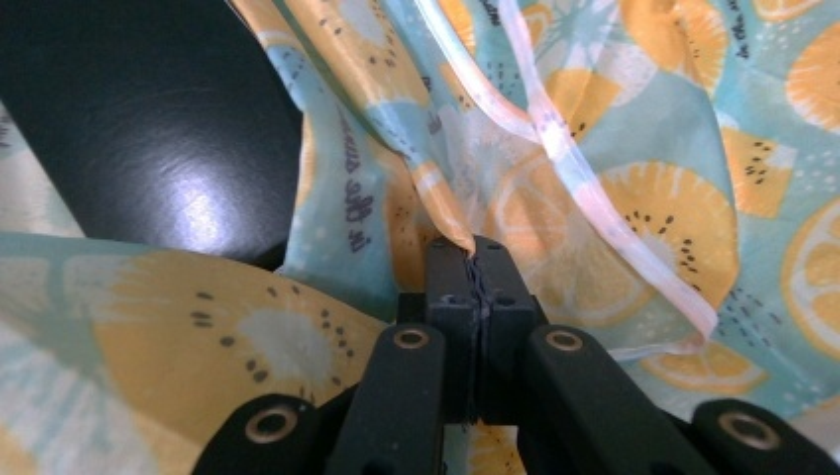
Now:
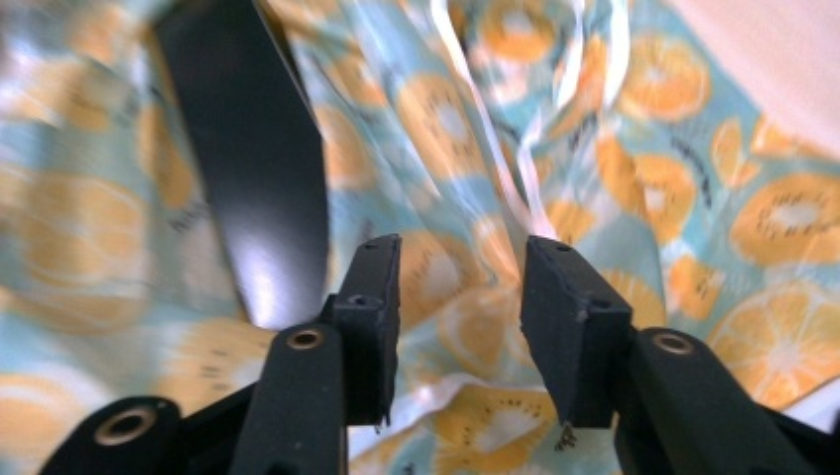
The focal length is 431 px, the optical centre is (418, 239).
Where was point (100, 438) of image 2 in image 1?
on the gripper
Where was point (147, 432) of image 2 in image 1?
on the gripper
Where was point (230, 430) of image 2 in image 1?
on the gripper
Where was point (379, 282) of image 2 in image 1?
on the gripper
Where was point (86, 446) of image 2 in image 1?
on the gripper
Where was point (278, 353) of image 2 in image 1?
on the gripper
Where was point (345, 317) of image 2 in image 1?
on the gripper
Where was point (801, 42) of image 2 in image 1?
out of view
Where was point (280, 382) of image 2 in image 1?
on the gripper
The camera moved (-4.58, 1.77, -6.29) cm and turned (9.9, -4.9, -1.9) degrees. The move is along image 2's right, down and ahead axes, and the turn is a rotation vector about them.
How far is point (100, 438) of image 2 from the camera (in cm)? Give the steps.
Same point in image 1: it moves with the camera, so can't triangulate
Depth ≈ 5.2 cm
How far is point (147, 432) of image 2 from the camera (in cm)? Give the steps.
Same point in image 1: it moves with the camera, so can't triangulate
Depth ≈ 5.3 cm
